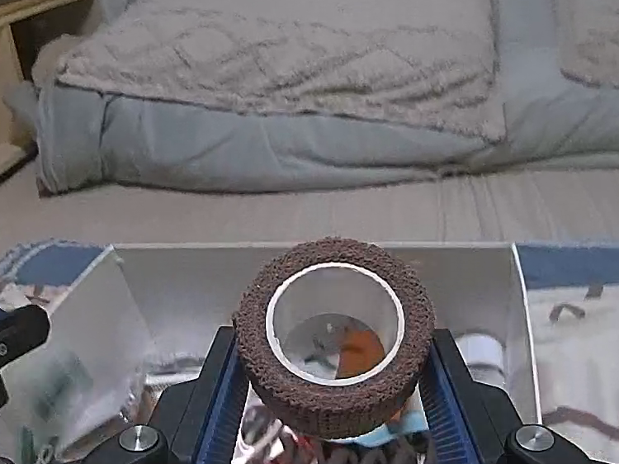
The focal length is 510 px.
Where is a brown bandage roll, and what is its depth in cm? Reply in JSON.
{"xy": [328, 276], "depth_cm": 12.0}
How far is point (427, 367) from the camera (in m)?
0.107
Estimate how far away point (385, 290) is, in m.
0.115
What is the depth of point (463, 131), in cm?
64.2
